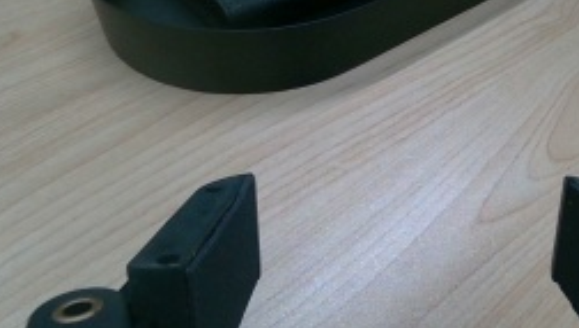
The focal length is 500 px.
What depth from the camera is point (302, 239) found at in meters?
0.167

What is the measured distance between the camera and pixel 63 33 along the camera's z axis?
26.0cm

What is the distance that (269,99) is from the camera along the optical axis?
21.9 cm

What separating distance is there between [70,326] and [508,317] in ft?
0.399

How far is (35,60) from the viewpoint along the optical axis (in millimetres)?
245

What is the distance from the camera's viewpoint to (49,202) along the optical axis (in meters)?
0.186

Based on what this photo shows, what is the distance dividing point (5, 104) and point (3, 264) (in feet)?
0.274

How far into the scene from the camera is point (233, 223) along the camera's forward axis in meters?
0.086

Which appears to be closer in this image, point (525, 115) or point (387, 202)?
point (387, 202)

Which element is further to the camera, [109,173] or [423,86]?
[423,86]

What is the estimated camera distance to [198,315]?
0.233ft

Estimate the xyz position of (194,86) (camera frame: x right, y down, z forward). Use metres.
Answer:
(-0.040, -0.033, 0.223)

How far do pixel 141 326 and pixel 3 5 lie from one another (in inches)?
10.46

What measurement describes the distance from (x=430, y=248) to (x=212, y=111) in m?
0.108

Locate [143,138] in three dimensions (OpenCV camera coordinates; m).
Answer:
(-0.056, -0.010, 0.206)

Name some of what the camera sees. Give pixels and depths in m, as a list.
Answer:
- tray (219, 53): 0.209 m

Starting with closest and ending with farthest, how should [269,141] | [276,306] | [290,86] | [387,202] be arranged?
[276,306]
[387,202]
[269,141]
[290,86]

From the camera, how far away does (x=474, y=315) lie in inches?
5.59
